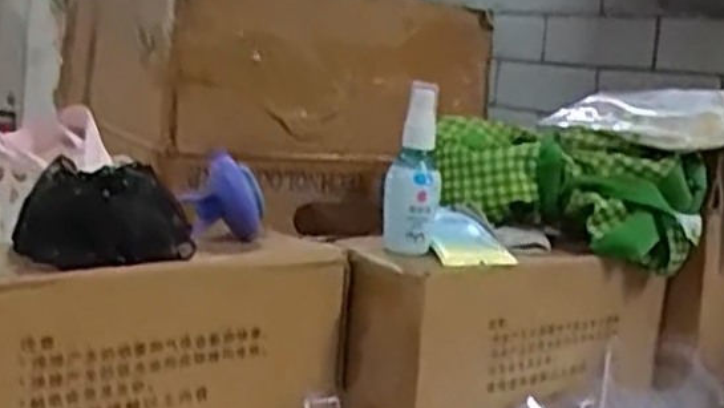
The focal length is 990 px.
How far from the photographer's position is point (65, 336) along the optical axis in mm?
564

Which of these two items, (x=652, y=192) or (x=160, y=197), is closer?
(x=160, y=197)

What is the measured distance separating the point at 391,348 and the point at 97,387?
0.622ft

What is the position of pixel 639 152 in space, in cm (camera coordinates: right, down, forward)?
(22.4, -4.2, 79.0)

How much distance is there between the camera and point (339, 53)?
93.0 centimetres

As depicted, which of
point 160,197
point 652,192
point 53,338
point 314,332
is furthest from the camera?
point 652,192

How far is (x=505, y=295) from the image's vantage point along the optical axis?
27.72 inches

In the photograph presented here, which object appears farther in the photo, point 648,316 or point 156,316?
point 648,316

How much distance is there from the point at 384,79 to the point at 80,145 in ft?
1.027

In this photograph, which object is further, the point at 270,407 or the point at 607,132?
the point at 607,132

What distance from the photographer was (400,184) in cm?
69.2

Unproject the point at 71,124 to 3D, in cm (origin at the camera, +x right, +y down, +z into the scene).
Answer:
(-24.0, -6.6, 83.1)

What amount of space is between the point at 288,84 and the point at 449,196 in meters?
0.200

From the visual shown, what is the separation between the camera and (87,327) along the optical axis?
0.571 m

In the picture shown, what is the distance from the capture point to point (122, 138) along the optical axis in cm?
101.3

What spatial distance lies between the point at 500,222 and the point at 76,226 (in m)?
0.365

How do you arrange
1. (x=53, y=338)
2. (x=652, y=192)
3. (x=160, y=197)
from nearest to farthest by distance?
(x=53, y=338) < (x=160, y=197) < (x=652, y=192)

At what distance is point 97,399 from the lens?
58.5 cm

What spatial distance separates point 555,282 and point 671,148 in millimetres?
143

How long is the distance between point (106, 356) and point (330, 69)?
1.399 feet

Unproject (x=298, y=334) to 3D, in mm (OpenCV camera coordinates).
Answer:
(-43, 87, 672)

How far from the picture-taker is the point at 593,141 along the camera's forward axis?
0.793m

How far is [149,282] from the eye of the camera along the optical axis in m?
0.602
